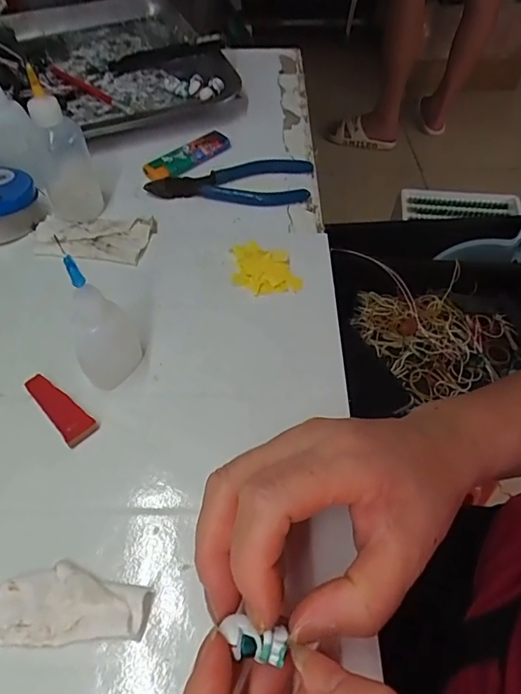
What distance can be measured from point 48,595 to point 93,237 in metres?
0.23

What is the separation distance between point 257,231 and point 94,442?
19.3 centimetres

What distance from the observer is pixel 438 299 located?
2.200 ft

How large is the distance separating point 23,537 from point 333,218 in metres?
1.96

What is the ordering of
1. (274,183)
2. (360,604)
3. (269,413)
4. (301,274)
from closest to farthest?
(360,604), (269,413), (301,274), (274,183)

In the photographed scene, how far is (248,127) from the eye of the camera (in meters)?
0.45

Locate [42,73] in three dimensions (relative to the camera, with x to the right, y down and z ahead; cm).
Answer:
(-21.7, -27.2, 50.3)

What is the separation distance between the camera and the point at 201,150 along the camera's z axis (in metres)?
0.42

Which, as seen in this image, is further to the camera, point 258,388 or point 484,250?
point 484,250

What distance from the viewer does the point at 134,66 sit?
498 millimetres

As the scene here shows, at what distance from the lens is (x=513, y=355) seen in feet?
2.09

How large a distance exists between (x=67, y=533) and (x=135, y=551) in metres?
0.04

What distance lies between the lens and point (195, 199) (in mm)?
397

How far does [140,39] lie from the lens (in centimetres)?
52.7

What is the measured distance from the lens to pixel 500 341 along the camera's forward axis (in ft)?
2.15

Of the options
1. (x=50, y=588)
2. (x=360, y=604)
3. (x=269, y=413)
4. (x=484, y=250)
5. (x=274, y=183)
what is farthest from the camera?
(x=484, y=250)

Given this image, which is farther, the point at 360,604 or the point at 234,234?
the point at 234,234

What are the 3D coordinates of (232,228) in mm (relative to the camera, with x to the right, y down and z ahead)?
(-21, -89, 379)

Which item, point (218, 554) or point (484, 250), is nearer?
point (218, 554)

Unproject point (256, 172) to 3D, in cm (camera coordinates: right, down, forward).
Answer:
(-0.3, -14.2, 41.2)

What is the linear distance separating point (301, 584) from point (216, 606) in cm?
6.2

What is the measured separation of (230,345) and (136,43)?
392mm

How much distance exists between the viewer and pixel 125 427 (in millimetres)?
278
